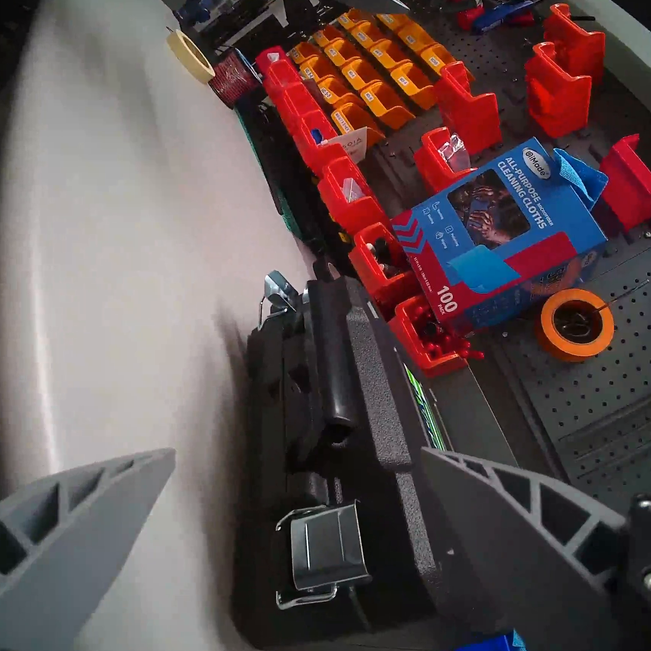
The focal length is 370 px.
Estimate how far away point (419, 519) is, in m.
0.159
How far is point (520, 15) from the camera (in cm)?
57.1
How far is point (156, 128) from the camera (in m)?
0.391
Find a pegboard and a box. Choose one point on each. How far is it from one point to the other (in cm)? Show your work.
Pegboard: at (636, 355), depth: about 52.0 cm
Box: at (507, 237), depth: about 46.7 cm
Difference in the image plane: about 31.0 cm
Depth difference = 52.0 - 46.7 = 5.3 cm
Total distance = sqrt(difference in the image plane^2 + depth difference^2) = sqrt(31.0^2 + 5.3^2) = 31.4 cm
